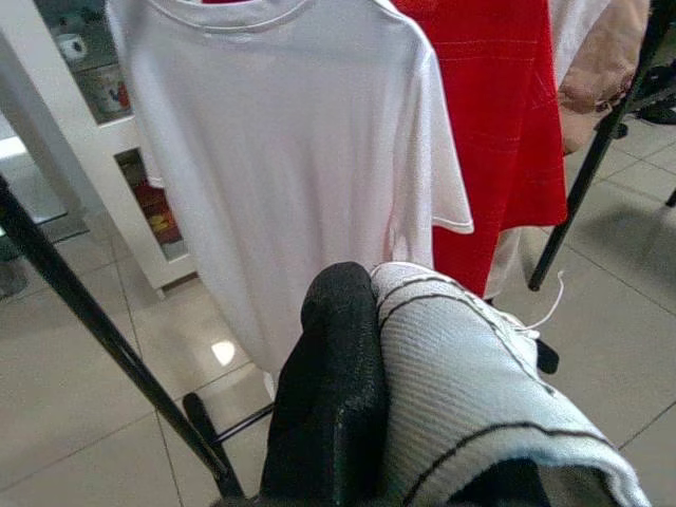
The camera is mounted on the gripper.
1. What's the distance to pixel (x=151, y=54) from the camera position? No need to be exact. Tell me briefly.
Depth: 43 cm.
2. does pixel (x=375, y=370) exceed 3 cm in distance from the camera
yes
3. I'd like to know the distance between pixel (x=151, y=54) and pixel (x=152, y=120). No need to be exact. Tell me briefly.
Somewhere around 8 cm.
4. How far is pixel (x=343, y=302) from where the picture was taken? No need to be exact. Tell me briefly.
About 8 cm.
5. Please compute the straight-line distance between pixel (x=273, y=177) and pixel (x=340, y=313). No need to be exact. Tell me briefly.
About 39 cm.
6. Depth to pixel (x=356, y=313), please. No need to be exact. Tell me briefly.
Roughly 7 cm.
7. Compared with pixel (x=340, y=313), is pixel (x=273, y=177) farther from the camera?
yes
